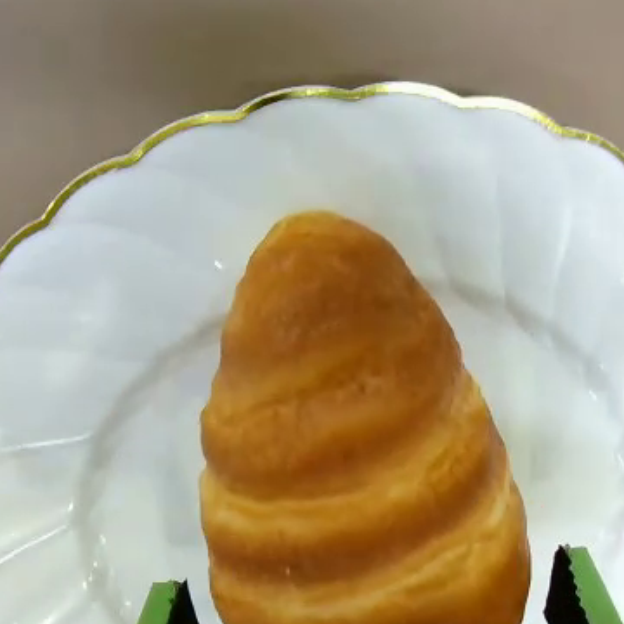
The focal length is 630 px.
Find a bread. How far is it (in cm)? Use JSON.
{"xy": [363, 505], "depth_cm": 10.5}
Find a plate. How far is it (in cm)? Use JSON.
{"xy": [593, 311], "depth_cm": 12.3}
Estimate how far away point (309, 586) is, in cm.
11.0
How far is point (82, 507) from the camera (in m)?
0.142
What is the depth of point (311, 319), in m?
0.097
